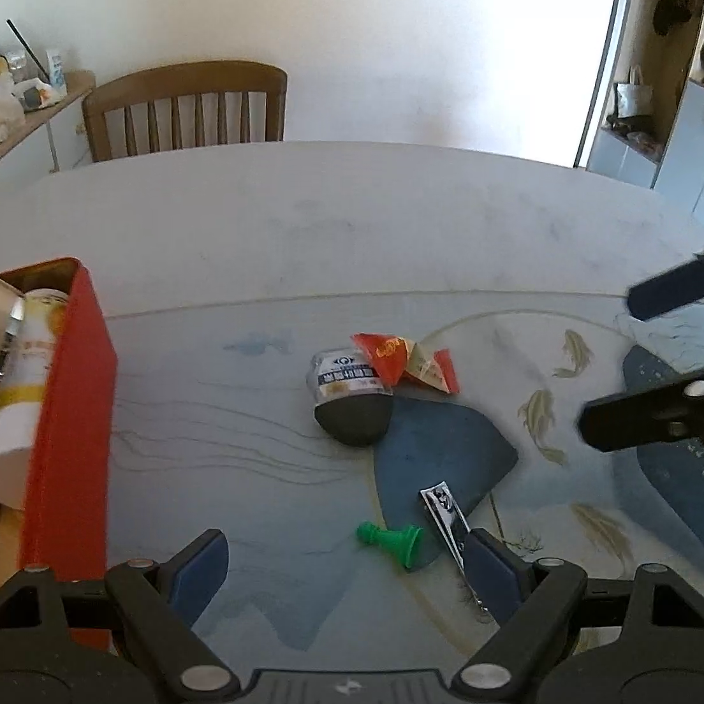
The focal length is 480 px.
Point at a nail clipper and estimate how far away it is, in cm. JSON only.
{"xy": [447, 512], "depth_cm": 18.9}
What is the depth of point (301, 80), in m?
0.90
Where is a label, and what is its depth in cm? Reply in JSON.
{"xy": [352, 397], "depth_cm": 21.4}
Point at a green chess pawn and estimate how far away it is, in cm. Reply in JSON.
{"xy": [391, 542], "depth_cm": 17.7}
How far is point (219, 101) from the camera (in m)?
0.85
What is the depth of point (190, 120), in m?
0.87
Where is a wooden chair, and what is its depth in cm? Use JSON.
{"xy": [188, 80], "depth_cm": 78.6}
